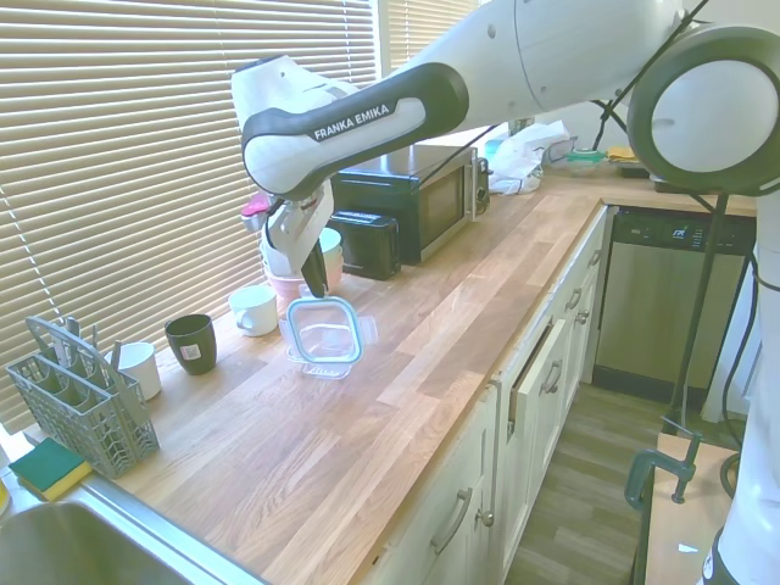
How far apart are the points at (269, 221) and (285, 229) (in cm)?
2.2
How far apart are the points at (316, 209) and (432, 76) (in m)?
0.35
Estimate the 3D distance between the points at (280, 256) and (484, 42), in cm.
35.6
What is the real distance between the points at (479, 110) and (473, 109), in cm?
0.6
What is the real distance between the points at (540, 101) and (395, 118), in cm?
12.8
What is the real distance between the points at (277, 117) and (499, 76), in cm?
21.6
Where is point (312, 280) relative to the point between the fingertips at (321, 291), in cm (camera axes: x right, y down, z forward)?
-0.9, -1.7, -2.7
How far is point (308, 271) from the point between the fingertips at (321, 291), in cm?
5.5
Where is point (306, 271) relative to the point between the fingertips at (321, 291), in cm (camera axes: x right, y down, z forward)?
-1.7, -3.2, -4.2
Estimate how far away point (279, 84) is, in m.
0.56
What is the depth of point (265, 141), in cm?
48.3
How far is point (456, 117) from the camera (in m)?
0.42
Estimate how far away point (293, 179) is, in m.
0.50
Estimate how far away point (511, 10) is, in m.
0.39
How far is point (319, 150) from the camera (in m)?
0.47
